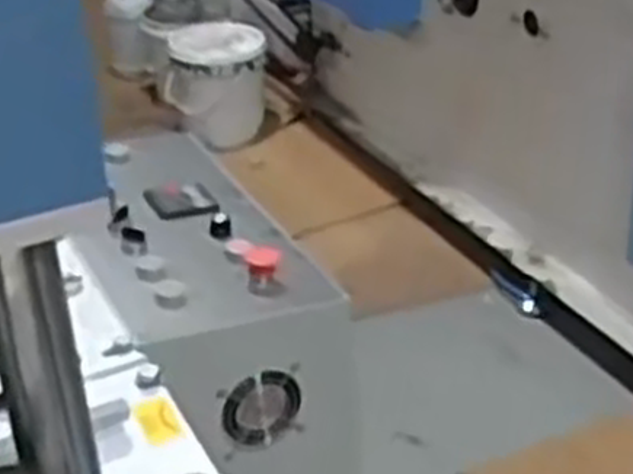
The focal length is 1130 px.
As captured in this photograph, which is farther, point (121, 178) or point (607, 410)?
point (607, 410)

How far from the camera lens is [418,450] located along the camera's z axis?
192.5cm

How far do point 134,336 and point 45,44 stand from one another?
55.1 cm

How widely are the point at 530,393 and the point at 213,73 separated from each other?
4.256ft

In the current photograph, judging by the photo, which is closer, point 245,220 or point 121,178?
point 245,220

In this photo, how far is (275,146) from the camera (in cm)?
293.4

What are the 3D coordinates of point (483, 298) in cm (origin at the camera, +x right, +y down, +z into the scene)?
(33.6, 12.5, 227.1)

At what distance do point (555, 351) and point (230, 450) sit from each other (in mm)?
1056

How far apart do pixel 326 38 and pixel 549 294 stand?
3.294ft

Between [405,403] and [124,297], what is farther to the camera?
[405,403]

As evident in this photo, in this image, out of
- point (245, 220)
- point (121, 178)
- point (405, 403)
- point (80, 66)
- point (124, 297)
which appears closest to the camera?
point (80, 66)

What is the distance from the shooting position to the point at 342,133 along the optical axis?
2881 mm

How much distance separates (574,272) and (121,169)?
3.331 feet

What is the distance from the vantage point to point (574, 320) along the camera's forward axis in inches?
87.49

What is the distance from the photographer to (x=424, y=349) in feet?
6.695

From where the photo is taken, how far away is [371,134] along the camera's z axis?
277.7 cm

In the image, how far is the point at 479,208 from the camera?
2549 mm

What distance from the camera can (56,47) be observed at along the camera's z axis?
62.5 cm

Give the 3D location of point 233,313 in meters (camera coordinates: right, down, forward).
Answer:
(-0.082, 0.076, 1.171)

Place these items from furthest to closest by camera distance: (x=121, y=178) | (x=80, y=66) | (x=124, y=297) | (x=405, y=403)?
(x=405, y=403) > (x=121, y=178) > (x=124, y=297) > (x=80, y=66)

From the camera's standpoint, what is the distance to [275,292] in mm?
1204

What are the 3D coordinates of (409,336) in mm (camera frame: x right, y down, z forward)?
(168, 179, 2046)

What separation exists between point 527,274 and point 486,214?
270mm
